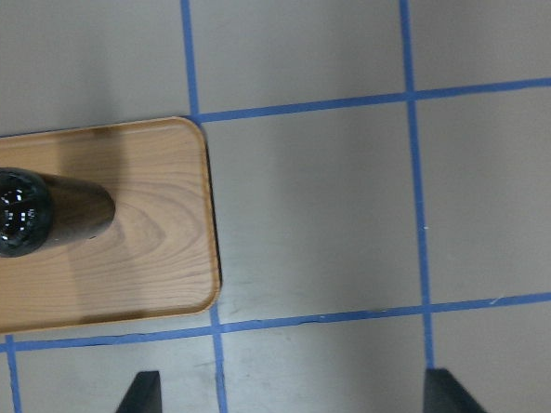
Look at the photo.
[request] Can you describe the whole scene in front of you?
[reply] I'm looking down at a grey surface marked with a grid of blue lines. A wooden tray with rounded corners lies at the left, partly out of view, with a dark, shiny, rounded object on it. Dark tips, likely my gripper's, show at the bottom edge.
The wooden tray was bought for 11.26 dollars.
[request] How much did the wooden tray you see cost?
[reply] The wooden tray cost 11.26 dollars.
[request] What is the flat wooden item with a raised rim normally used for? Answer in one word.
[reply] Carrying
[request] how far sideways is the tray located at (143,271) from the tool tip
A rough figure will do. Use a full sentence.
[reply] Compared with the fingertips, the tray located at (143,271) sits off to the side by 14 cm to the left.
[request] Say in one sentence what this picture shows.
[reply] It shows a dark cylindrical object on a wooden tray, set on a grey surface with blue grid lines.
